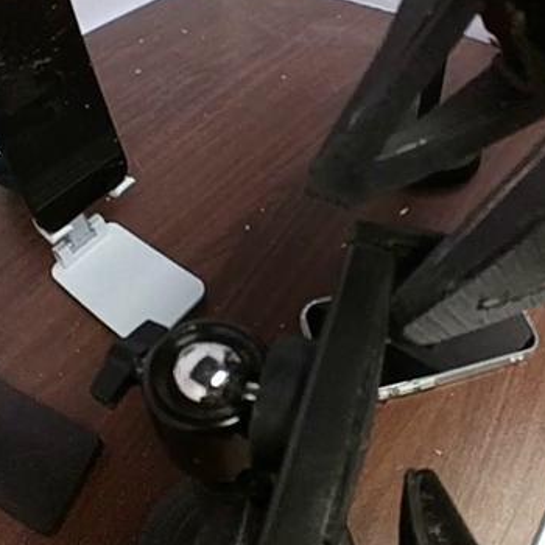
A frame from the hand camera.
The white stand at column 126, row 282 sits, compared with the black stand at column 16, row 450, to the right in the photo.
Sliding the white stand at column 126, row 282 over to the black stand at column 16, row 450 would move it in the image in this vertical direction: down.
